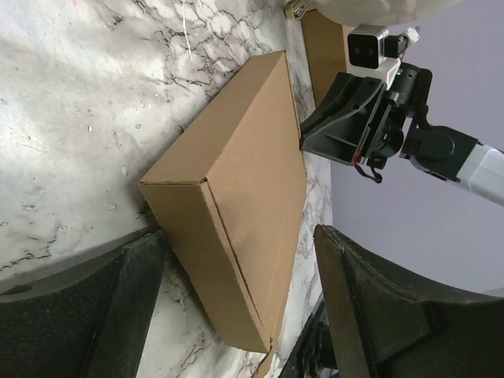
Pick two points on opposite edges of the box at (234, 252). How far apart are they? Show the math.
Real size ≈ 15.8 cm
Opposite edges: (211, 101), (249, 350)
Size in the image = √((249 - 211)² + (350 - 101)²) = 252 px
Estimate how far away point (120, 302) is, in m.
0.10
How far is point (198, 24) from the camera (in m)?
0.20
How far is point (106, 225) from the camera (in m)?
0.13
